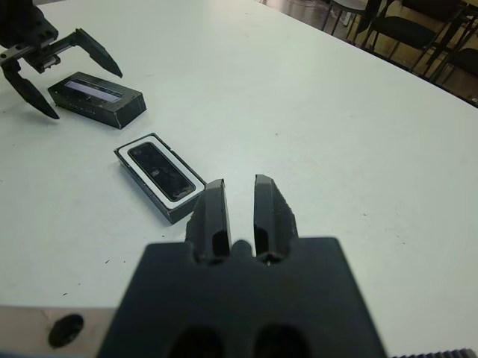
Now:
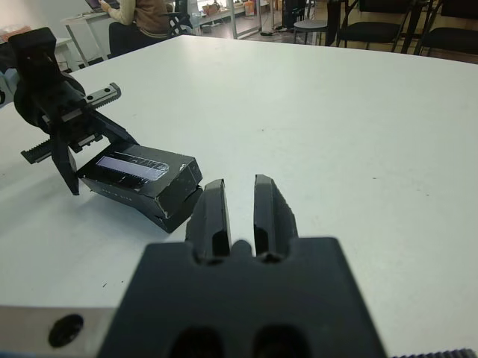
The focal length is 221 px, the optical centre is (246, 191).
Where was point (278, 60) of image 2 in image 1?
[307, 49]
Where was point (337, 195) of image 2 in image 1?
[325, 223]
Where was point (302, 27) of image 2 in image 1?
[339, 3]
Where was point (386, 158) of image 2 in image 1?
[378, 196]
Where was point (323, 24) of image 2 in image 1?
[360, 6]
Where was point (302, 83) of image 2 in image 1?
[324, 86]
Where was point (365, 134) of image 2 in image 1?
[367, 165]
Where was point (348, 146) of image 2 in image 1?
[348, 174]
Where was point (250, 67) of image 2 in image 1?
[276, 49]
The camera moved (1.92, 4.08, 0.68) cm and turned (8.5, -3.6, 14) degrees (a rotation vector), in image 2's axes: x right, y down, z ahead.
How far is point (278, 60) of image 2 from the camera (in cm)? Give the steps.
Same point in image 1: (307, 49)
Lens distortion: small
With the camera's turn undone = (307, 49) rotated by (-8.5, 3.6, -14) degrees = (286, 79)
Disparity in y = 79 − 60 = 19 px
Pixels from centre = 79 − 191 = -112 px
Depth = (focal length × move down − pixels from centre × move ahead) / disparity = (221 × 4.08 − (-112) × 0.68) / 19 = (901.68 − (-76.16)) / 19 = 977.84 / 19 = 51.5 cm
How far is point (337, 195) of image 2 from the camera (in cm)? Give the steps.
Same point in image 1: (325, 223)
Lens distortion: small
With the camera's turn undone = (325, 223) rotated by (-8.5, 3.6, -14) degrees = (353, 235)
Disparity in y = 235 − 195 = 40 px
Pixels from centre = 235 − 191 = 44 px
Depth = (focal length × move down − pixels from centre × move ahead) / disparity = (221 × 4.08 − 44 × 0.68) / 40 = (901.68 − 29.92) / 40 = 871.76 / 40 = 21.8 cm
